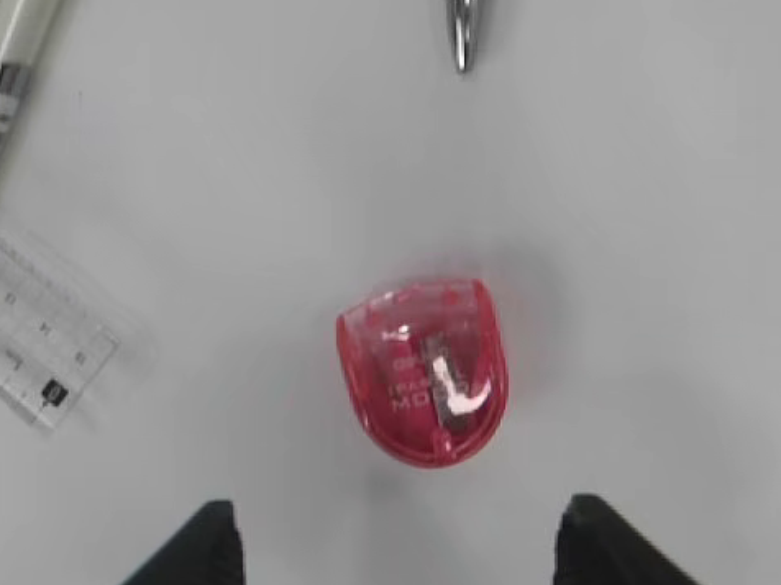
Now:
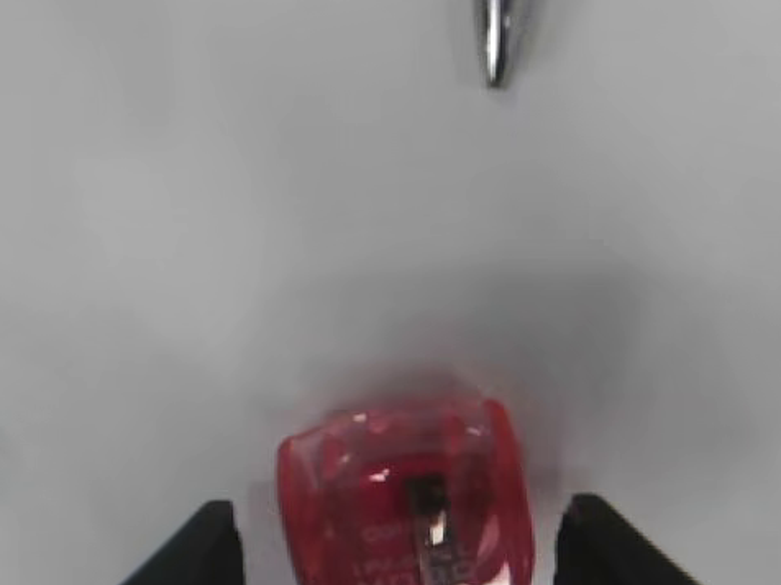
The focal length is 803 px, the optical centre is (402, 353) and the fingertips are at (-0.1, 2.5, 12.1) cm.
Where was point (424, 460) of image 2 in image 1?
[432, 318]
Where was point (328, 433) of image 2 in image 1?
[368, 306]
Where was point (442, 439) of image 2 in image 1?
[443, 306]
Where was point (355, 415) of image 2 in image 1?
[385, 293]
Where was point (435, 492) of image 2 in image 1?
[440, 338]
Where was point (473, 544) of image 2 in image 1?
[466, 371]
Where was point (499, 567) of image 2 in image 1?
[484, 385]
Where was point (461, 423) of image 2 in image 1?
[456, 295]
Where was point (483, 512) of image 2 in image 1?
[472, 350]
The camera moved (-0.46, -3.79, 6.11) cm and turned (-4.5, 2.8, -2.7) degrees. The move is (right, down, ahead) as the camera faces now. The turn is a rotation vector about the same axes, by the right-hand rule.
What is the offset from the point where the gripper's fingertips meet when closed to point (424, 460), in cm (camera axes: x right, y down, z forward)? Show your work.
Match in image 1: (432, 318)
Lens distortion: small
Corrected for the turn = (432, 318) rotated by (4.5, -2.8, 2.7) degrees = (396, 255)
Shift in y = 255 - 460 = -205 px
Pixels from centre = 255 - 353 = -98 px
Depth = (focal length × move down - pixels from centre × move ahead) / shift = (803 × (-3.79) - (-98) × 6.11) / (-205) = (-3043.37 - (-598.78)) / (-205) = -2444.59 / (-205) = 11.9 cm
Right of the camera = (x - centre x) × depth / focal length = (424 - 402) × 11.9 / 803 = 0.3 cm
Down from the camera = (y - centre y) × depth / focal length = (460 - 353) × 11.9 / 803 = 1.6 cm
Offset = (right, down, depth) - fingertips = (0.3, 1.6, 11.9) - (-0.1, 2.5, 12.1) = (0.4, -0.9, -0.2) cm
Would closing now pinch that exact spot? yes
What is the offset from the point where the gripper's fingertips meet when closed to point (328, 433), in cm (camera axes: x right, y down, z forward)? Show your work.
Match in image 1: (368, 306)
Lens distortion: small
Corrected for the turn = (368, 306) rotated by (4.5, -2.8, 2.7) degrees = (332, 240)
Shift in y = 240 - 433 = -193 px
Pixels from centre = 240 - 353 = -113 px
Depth = (focal length × move down - pixels from centre × move ahead) / shift = (803 × (-3.79) - (-113) × 6.11) / (-193) = (-3043.37 - (-690.43)) / (-193) = -2352.94 / (-193) = 12.2 cm
Right of the camera = (x - centre x) × depth / focal length = (328 - 402) × 12.2 / 803 = -1.1 cm
Down from the camera = (y - centre y) × depth / focal length = (433 - 353) × 12.2 / 803 = 1.2 cm
Offset = (right, down, depth) - fingertips = (-1.1, 1.2, 12.2) - (-0.1, 2.5, 12.1) = (-1.0, -1.3, 0.1) cm
Would closing now pinch that exact spot? maybe
